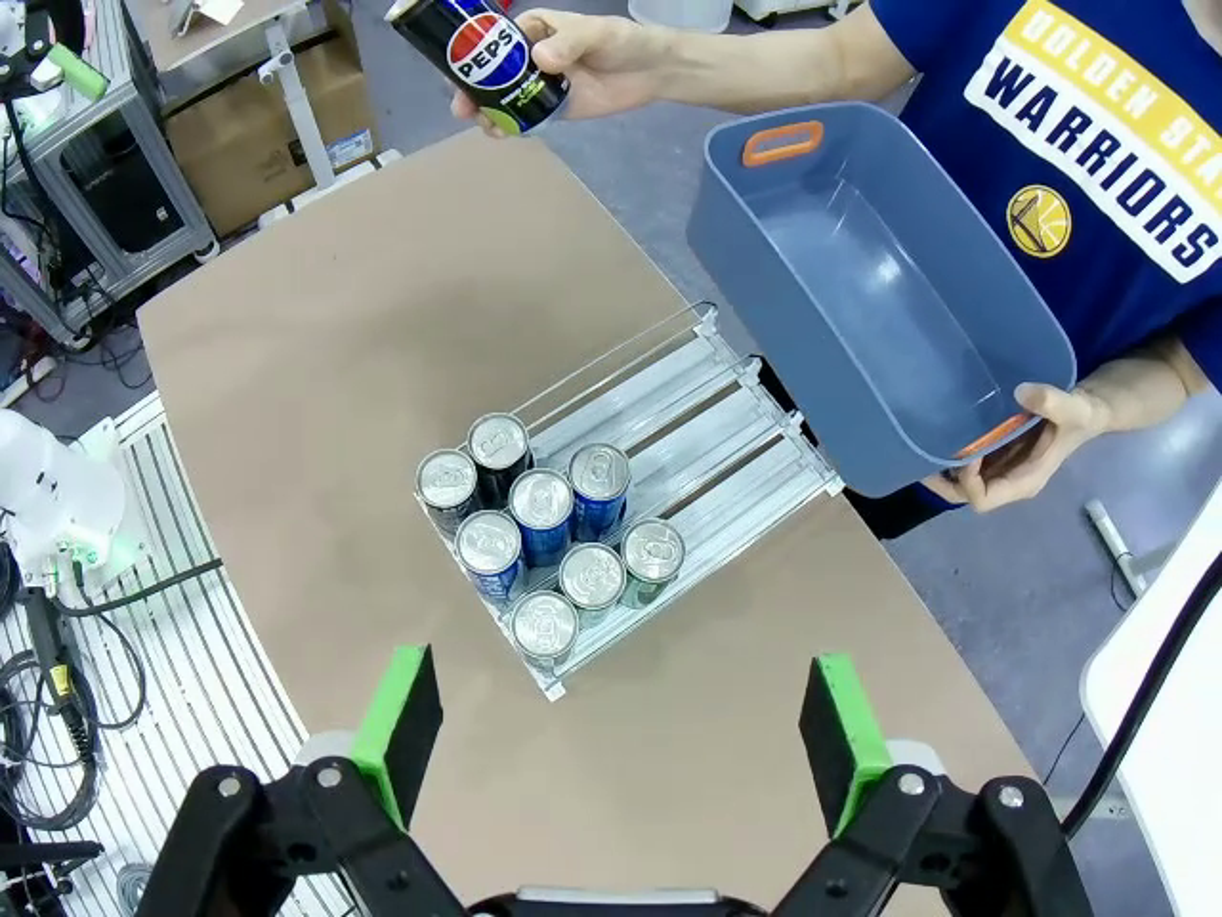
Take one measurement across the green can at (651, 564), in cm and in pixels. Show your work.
Physical size ≈ 4.3 cm
Edges: (625, 564), (680, 564)
Size in the image = 680 - 625 = 55 px
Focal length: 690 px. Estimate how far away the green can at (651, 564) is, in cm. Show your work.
Distance = focal length × physical size / size in the image = 690 × 4.3 / 55 = 53.9 cm
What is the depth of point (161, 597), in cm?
74.8
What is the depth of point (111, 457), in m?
0.792
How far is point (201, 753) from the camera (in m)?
0.690
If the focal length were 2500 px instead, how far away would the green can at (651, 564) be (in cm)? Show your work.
Distance = focal length × physical size / size in the image = 2500 × 4.3 / 55 = 195.5 cm
